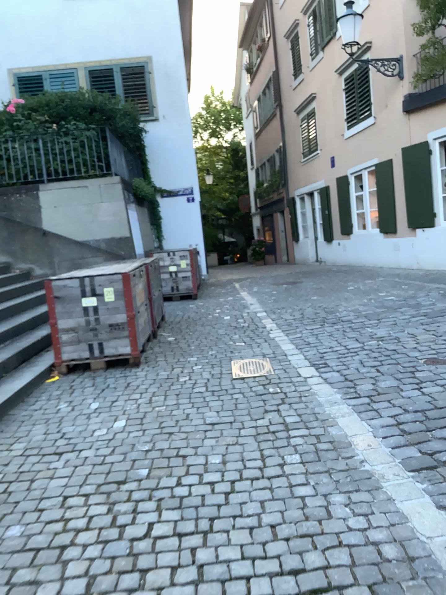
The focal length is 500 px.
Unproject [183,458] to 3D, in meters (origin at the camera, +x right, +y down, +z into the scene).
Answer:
(-0.22, 0.95, 2.85)

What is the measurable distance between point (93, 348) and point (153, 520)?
2.78 meters

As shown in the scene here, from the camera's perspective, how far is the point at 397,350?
4375 millimetres

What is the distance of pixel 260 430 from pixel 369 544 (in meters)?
1.23

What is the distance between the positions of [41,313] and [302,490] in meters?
3.40

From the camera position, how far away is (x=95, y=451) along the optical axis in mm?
3049

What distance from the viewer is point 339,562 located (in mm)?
1882

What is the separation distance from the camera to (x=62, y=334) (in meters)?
4.83

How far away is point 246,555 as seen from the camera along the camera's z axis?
1976 mm

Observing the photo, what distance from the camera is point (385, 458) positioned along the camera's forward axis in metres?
2.62

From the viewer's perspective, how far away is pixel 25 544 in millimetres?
2188

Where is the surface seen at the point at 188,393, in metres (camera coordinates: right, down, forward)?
(-0.27, 0.81, 3.96)

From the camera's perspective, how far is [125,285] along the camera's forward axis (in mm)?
4848

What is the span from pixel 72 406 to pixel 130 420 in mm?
655

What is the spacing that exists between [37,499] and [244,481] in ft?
3.47

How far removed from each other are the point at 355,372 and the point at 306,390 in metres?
0.51

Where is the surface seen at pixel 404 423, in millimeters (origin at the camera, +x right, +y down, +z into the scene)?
(1080, 782, 2957)

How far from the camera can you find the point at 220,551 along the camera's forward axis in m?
2.02
